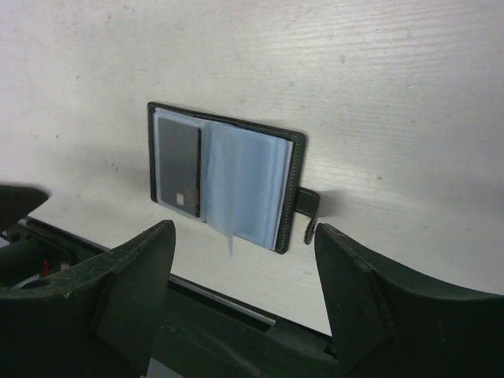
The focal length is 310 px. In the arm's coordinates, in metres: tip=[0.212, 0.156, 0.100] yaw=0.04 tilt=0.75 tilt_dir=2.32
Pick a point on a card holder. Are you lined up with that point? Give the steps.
Card holder: pixel (247, 163)
Going straight down, the gripper lands at: (315, 176)
Error right in the picture ≈ -0.054 m
Error up in the picture ≈ 0.005 m
Picture right, in the arm's axes = (cos(yaw), sin(yaw)) = (cos(0.04), sin(0.04)) = (0.999, 0.040)
Picture up, in the arm's axes = (-sin(yaw), cos(yaw)) = (-0.040, 0.999)
Move = error right * picture right + error up * picture up = -0.054 * (0.999, 0.040) + 0.005 * (-0.040, 0.999) = (-0.054, 0.003) m
New position = tip + move = (0.212, 0.156) + (-0.054, 0.003) = (0.158, 0.159) m
Length of the move = sqrt((-0.054)^2 + 0.003^2) = 0.054 m
Lined up (within 0.02 m)? 0.054 >= 0.02, so no
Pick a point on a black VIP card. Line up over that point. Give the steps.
Black VIP card: pixel (177, 142)
Going straight down, the gripper lands at: (315, 176)
Error right in the picture ≈ -0.124 m
Error up in the picture ≈ 0.016 m
Picture right, in the arm's axes = (cos(yaw), sin(yaw)) = (cos(0.04), sin(0.04)) = (0.999, 0.040)
Picture up, in the arm's axes = (-sin(yaw), cos(yaw)) = (-0.040, 0.999)
Move = error right * picture right + error up * picture up = -0.124 * (0.999, 0.040) + 0.016 * (-0.040, 0.999) = (-0.125, 0.011) m
New position = tip + move = (0.212, 0.156) + (-0.125, 0.011) = (0.087, 0.167) m
Length of the move = sqrt((-0.125)^2 + 0.011^2) = 0.125 m
Lined up before moving (within 0.02 m)? 0.125 >= 0.02, so no
